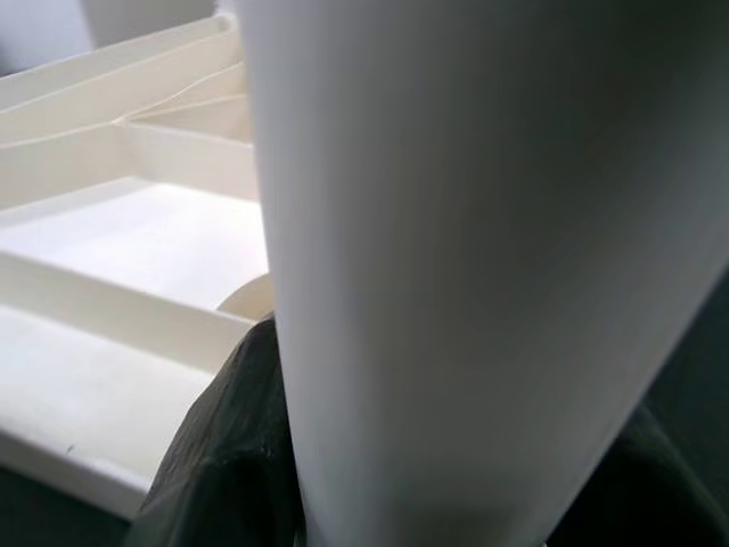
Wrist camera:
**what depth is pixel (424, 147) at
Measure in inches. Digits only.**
1.8

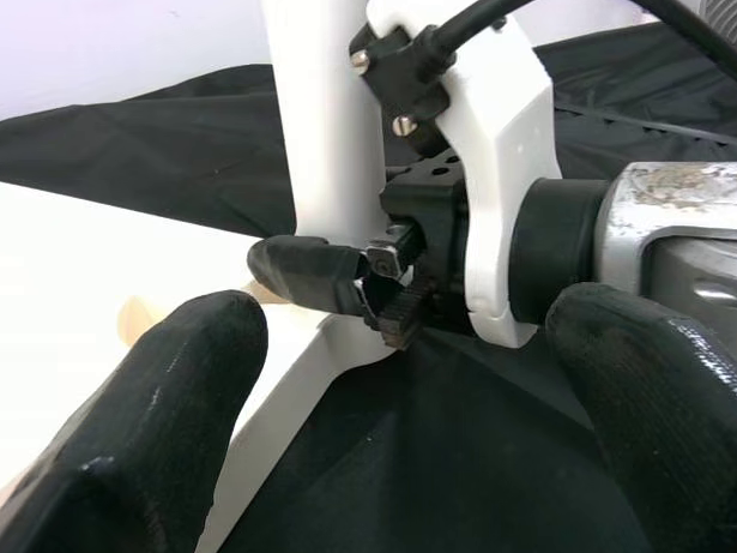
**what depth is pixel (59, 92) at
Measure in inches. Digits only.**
19.1

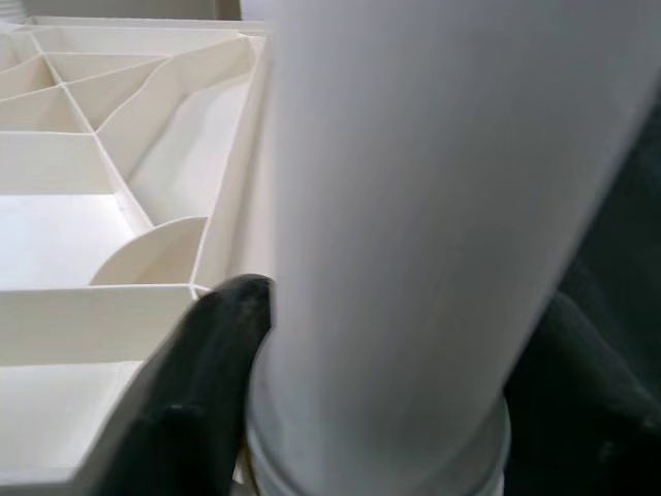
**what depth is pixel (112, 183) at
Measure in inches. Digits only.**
8.9

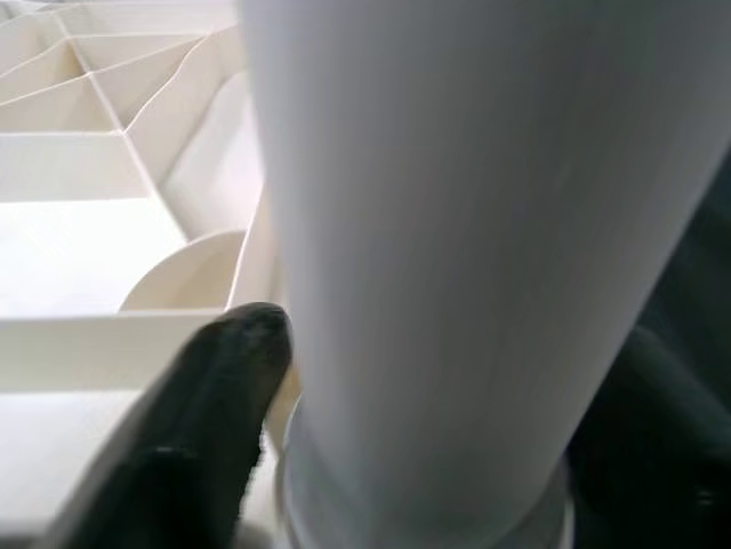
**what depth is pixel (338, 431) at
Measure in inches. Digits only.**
2.4

